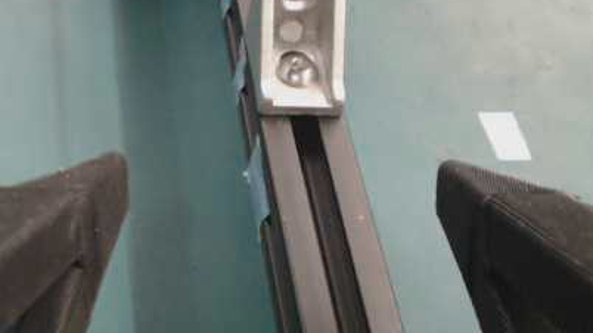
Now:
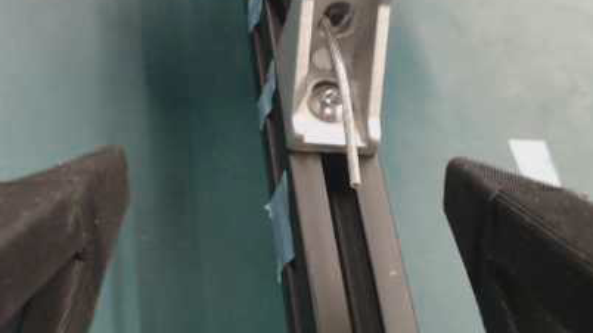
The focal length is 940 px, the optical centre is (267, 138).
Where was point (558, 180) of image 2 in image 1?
[526, 148]
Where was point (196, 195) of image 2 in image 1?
[180, 173]
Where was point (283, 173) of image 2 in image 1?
[256, 137]
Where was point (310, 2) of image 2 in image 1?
out of view
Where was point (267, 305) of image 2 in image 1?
[251, 270]
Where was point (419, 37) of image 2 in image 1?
[389, 22]
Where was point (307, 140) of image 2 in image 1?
[276, 104]
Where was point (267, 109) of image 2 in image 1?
[241, 84]
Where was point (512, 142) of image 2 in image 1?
[481, 114]
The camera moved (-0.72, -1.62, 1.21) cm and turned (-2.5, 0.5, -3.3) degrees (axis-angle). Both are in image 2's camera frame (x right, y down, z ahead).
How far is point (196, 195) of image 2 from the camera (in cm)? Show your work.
Same point in image 1: (180, 173)
Lens distortion: small
Without the rotation = (180, 173) rotated by (2.5, -0.5, 3.3) degrees = (171, 127)
Shift in y = 127 - 195 = -68 px
Pixels from centre = 127 - 138 = -11 px
Depth = (focal length · move down - pixels from centre · move ahead) / shift = (940 · (-1.62) - (-11) · 1.21) / (-68) = (-1522.8 - (-13.31)) / (-68) = -1509.49 / (-68) = 22.2 cm
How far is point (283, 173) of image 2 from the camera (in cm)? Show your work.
Same point in image 1: (256, 137)
Lens distortion: small
Without the rotation = (256, 137) rotated by (2.5, -0.5, 3.3) degrees = (249, 95)
Shift in y = 95 - 173 = -78 px
Pixels from centre = 95 - 138 = -43 px
Depth = (focal length · move down - pixels from centre · move ahead) / shift = (940 · (-1.62) - (-43) · 1.21) / (-78) = (-1522.8 - (-52.03)) / (-78) = -1470.77 / (-78) = 18.9 cm
